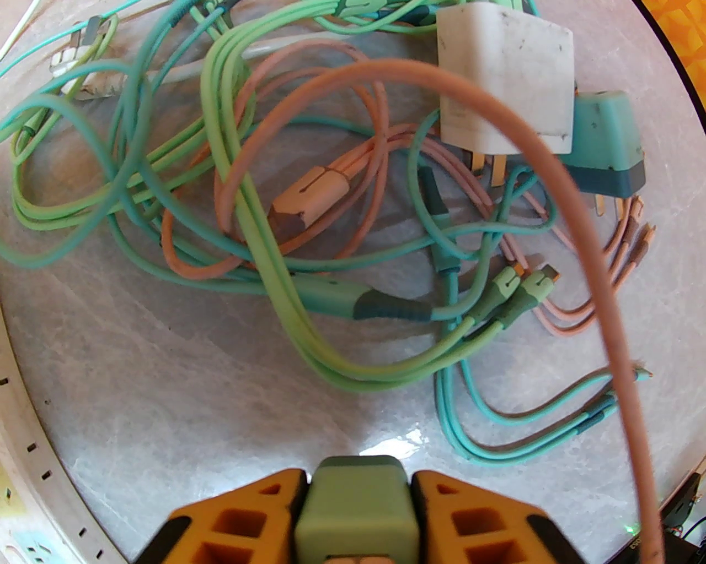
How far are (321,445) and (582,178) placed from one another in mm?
157

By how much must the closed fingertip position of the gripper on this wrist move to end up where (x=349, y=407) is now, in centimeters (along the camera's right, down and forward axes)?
(0.5, -0.4, 4.0)

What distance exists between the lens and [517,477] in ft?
0.474

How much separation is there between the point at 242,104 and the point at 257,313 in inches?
2.77

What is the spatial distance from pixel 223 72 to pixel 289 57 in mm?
43

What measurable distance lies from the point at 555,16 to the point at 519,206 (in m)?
0.156

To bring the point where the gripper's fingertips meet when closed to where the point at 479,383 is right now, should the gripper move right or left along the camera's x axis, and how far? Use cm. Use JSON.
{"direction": "right", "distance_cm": 5.8}

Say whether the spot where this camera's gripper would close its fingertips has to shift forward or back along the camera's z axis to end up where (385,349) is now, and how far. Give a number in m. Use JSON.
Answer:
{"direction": "forward", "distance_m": 0.041}

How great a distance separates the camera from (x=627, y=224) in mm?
159

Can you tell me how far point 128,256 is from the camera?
114 mm

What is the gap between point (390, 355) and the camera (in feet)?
0.438

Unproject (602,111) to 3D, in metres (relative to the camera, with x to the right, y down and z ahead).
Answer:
(0.103, -0.074, 0.107)

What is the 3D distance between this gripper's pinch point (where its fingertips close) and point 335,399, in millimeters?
40

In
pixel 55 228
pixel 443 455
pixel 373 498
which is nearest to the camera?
pixel 373 498

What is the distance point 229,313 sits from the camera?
0.406ft

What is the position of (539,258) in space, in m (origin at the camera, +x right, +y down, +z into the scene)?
(0.082, -0.015, 0.144)

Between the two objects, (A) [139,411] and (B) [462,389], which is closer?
(A) [139,411]

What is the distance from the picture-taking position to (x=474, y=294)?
12.4 cm

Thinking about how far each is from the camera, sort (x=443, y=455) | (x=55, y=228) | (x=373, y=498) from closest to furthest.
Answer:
(x=373, y=498)
(x=55, y=228)
(x=443, y=455)

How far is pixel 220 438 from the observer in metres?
0.123

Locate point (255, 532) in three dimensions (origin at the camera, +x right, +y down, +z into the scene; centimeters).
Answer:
(-2.2, 5.5, 7.0)

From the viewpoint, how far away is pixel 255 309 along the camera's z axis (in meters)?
0.126

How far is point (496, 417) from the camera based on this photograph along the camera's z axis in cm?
13.8

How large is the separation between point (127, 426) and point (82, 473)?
0.041 metres

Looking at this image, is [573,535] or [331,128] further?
[573,535]

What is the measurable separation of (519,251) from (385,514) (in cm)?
11.5
